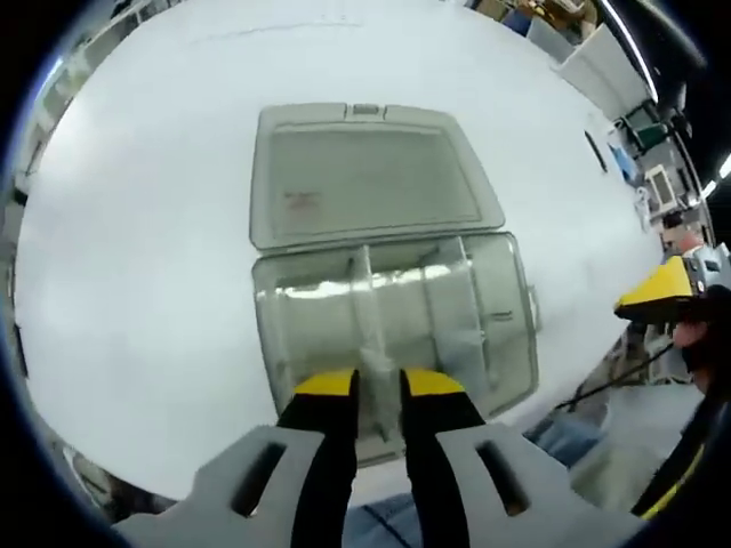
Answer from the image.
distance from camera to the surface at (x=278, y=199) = 13.5 cm
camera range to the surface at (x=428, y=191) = 17.3 cm
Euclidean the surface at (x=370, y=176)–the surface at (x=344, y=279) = 7.4 cm
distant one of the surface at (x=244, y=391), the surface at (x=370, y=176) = the surface at (x=370, y=176)
